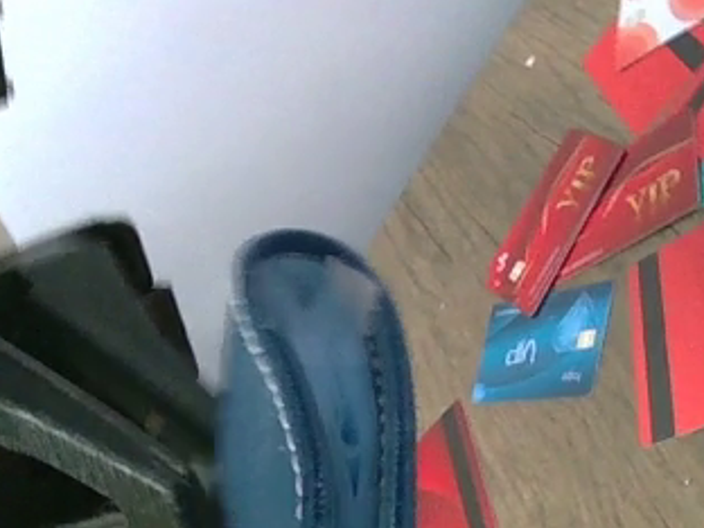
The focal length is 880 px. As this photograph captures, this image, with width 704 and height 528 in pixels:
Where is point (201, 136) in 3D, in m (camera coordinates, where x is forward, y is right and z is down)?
(0.642, -0.108, -0.091)

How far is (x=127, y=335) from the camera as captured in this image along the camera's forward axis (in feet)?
0.557

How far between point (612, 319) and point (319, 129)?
0.332 metres

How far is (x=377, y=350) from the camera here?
0.098 metres

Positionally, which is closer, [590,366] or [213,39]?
[590,366]

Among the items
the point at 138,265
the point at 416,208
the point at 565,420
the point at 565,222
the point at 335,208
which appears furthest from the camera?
the point at 335,208

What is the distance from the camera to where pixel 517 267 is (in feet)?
1.492

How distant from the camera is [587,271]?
40.8 cm

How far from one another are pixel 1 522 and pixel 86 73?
19.00 inches

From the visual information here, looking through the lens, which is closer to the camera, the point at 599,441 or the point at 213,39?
the point at 599,441

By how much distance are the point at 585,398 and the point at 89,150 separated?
408 mm

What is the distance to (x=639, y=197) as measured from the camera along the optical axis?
395 millimetres

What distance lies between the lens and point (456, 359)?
47.4cm

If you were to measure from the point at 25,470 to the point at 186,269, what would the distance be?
52.0cm

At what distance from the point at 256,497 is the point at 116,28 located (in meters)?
0.530

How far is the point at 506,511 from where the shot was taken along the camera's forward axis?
0.387m

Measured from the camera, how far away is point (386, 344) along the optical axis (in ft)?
0.324

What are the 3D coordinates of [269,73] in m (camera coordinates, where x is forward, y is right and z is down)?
(0.630, -0.058, -0.133)

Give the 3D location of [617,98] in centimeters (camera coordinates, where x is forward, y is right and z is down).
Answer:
(44.2, 13.0, -8.1)

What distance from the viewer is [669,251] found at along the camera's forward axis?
1.203 feet

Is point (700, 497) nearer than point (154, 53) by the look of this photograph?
Yes

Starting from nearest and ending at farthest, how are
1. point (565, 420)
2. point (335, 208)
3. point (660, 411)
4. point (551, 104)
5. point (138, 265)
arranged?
point (138, 265) < point (660, 411) < point (565, 420) < point (551, 104) < point (335, 208)

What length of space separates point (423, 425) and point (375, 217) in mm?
257
